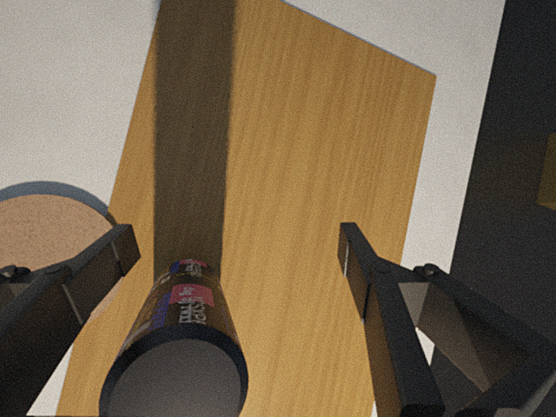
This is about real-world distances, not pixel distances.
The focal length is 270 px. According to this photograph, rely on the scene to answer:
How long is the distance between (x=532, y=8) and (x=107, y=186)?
2434mm

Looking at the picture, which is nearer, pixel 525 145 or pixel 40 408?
pixel 40 408

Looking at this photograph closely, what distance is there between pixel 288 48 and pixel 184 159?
0.142 metres

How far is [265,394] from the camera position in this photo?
24.6 centimetres

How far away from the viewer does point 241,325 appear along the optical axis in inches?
9.39

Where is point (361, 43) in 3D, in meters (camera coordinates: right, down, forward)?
(0.085, -0.168, 0.271)

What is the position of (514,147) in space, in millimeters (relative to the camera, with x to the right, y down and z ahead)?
(1372, -355, 1548)

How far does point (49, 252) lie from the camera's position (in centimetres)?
19.2

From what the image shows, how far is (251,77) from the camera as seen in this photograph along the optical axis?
0.238 m

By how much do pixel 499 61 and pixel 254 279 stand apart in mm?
1994

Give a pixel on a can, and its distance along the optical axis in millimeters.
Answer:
(179, 352), 97 millimeters

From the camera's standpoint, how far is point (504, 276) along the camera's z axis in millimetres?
1537

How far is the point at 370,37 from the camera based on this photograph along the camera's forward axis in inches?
10.87

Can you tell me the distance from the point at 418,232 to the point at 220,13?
0.291m

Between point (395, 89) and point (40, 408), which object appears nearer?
point (40, 408)

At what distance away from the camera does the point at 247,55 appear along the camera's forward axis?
23.7 centimetres

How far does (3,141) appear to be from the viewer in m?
0.188

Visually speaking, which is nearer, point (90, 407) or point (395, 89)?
point (90, 407)
